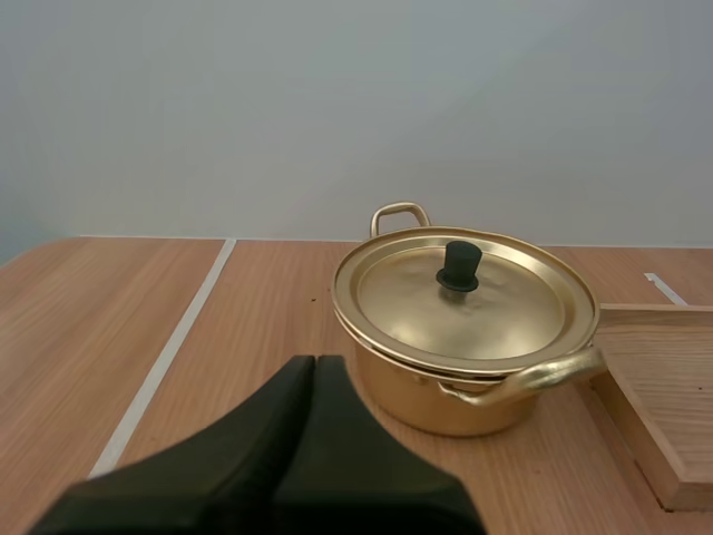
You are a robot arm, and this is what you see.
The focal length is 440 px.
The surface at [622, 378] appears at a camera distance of 28.2 cm.
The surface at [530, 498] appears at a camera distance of 23.5 cm.
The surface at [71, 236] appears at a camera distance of 49.1 cm.
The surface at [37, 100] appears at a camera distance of 41.8 cm.
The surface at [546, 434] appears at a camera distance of 27.2 cm.
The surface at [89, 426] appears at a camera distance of 26.9 cm.
